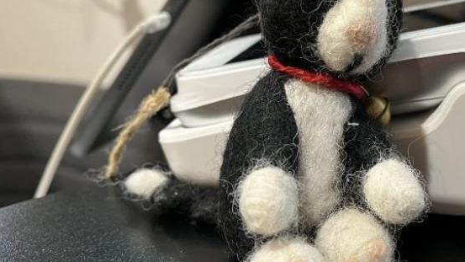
the beige twine string seen at (166, 96) depth	243mm.
the spot at (343, 35) z distance from camera	186mm.
the black and white cat plush camera depth	197mm.
